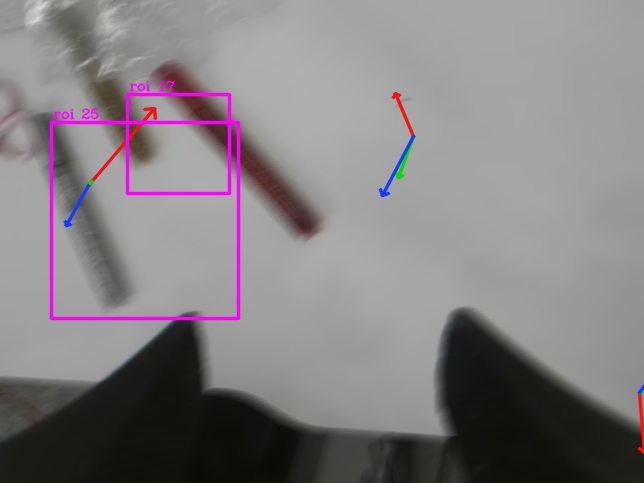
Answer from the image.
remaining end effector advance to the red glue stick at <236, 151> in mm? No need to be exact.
175mm in the pointing direction.

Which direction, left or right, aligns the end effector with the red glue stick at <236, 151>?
Left, judging by the image.

